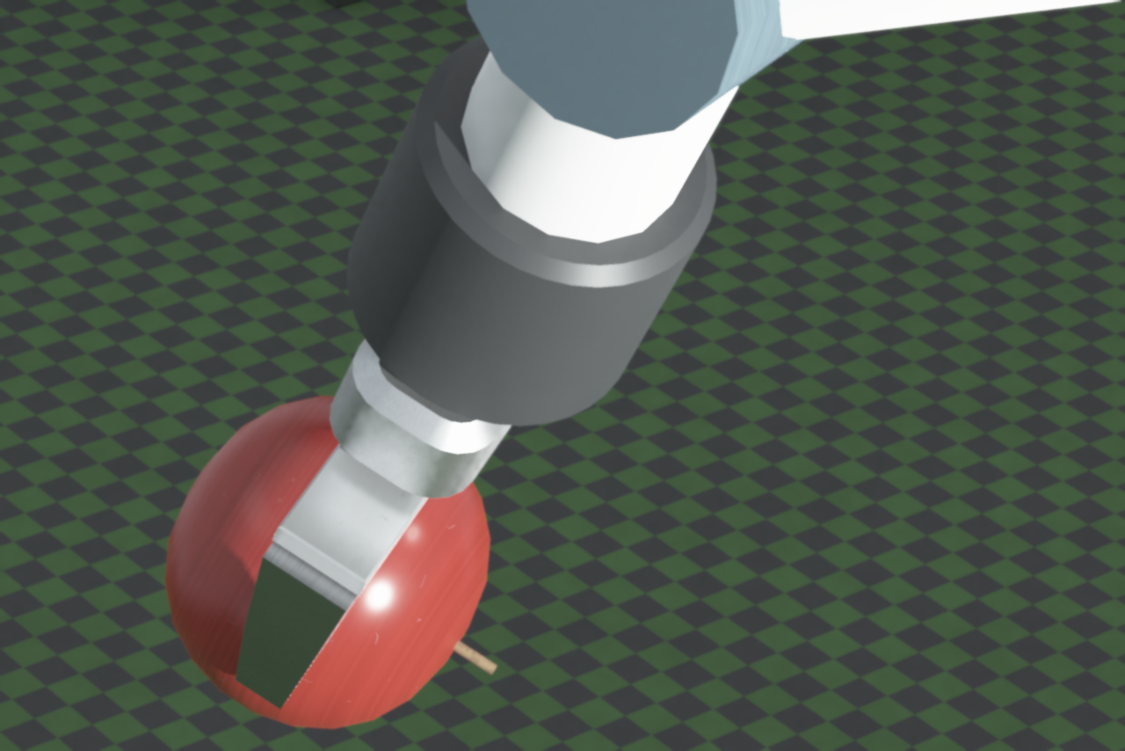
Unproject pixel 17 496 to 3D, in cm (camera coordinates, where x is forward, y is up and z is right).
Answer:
(314.5, -8.1, -36.5)

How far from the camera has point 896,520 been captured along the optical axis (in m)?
3.185

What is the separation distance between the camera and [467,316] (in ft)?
3.003

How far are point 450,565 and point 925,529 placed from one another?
2.168m

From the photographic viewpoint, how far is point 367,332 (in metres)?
0.941

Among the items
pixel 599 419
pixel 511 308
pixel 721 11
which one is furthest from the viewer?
pixel 599 419

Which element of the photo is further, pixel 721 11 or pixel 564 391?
pixel 564 391

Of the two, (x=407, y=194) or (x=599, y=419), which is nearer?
(x=407, y=194)

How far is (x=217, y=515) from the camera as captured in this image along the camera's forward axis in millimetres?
1024

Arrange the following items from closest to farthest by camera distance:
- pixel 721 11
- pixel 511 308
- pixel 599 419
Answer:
pixel 721 11 → pixel 511 308 → pixel 599 419

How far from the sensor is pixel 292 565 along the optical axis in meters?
0.952

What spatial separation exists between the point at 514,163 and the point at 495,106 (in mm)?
11

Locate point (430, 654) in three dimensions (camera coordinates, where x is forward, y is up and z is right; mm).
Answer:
(1032, -61, -29)

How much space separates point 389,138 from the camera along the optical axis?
11.913 feet

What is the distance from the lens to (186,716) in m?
2.932

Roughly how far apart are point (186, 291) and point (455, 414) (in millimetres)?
2473

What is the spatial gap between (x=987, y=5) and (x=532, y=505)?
2358 mm

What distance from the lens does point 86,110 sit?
143.39 inches

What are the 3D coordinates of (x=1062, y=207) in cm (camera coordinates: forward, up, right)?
(359.8, 12.9, 38.3)

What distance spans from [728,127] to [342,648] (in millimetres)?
2682

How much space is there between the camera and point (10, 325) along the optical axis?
3.344m

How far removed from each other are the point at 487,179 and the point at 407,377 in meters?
0.055

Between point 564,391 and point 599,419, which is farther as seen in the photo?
point 599,419
